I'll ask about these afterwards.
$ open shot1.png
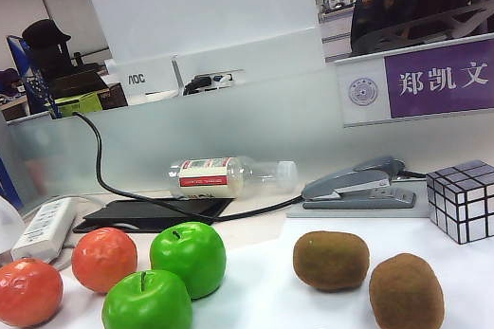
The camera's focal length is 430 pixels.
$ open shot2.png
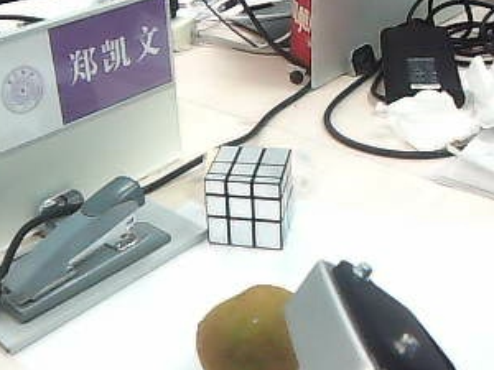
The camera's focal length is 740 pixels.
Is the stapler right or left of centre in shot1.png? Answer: Right
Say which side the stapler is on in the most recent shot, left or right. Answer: Left
